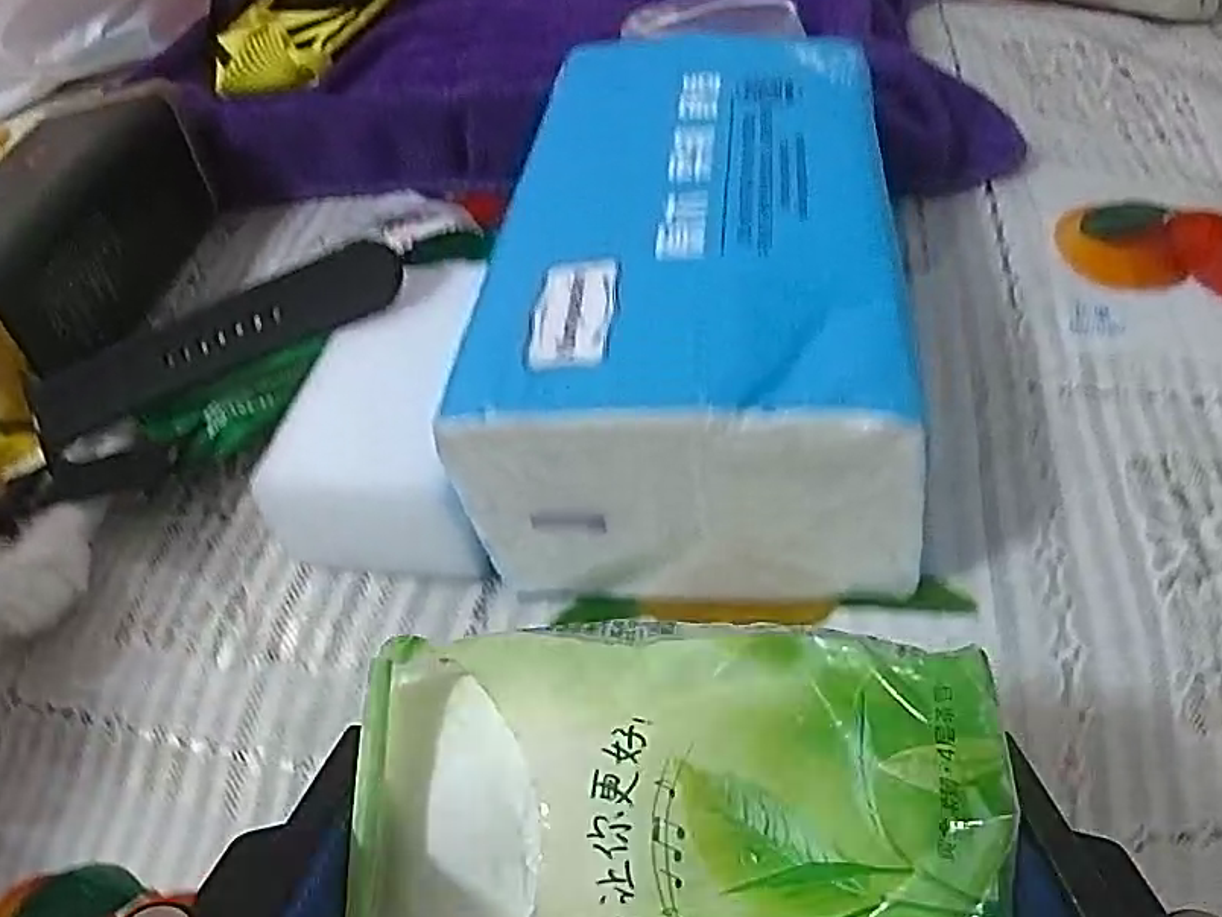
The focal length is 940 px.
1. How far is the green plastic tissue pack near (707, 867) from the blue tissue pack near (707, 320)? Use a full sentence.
The distance from the green plastic tissue pack near (707, 867) to the blue tissue pack near (707, 320) is 10.3 centimeters.
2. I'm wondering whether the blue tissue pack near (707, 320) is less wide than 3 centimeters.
no
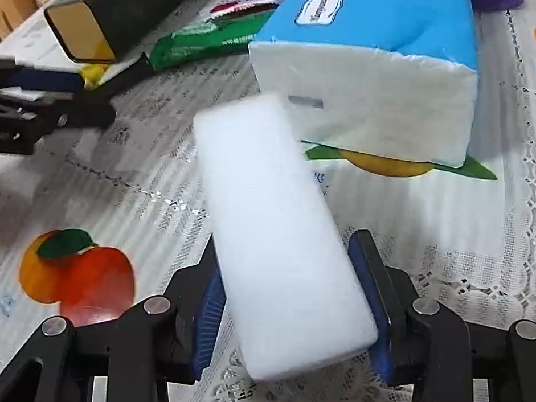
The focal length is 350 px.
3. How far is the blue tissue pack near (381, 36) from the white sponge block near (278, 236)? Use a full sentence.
The distance from the blue tissue pack near (381, 36) to the white sponge block near (278, 236) is 7.8 centimeters.
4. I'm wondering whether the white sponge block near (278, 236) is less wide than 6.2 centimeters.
yes
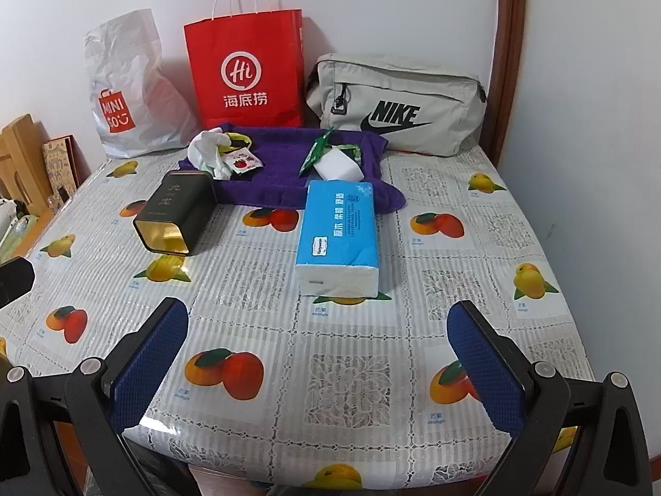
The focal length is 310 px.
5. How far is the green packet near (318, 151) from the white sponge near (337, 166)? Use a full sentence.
The distance from the green packet near (318, 151) to the white sponge near (337, 166) is 8.2 centimeters.
